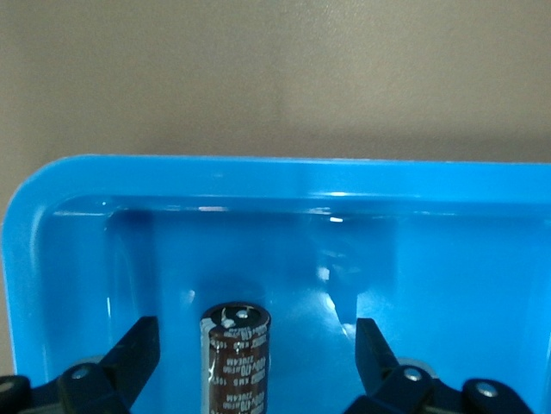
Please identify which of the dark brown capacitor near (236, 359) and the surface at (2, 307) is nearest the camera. The dark brown capacitor near (236, 359), I think.
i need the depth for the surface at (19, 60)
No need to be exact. Approximately 14 centimetres.
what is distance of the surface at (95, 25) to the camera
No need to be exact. Its depth is about 14 centimetres.
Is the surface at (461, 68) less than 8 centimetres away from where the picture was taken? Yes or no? no
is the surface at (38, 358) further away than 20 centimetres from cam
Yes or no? no
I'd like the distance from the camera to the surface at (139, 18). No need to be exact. About 14 centimetres from the camera.
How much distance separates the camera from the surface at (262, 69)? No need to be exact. Roughly 14 centimetres.
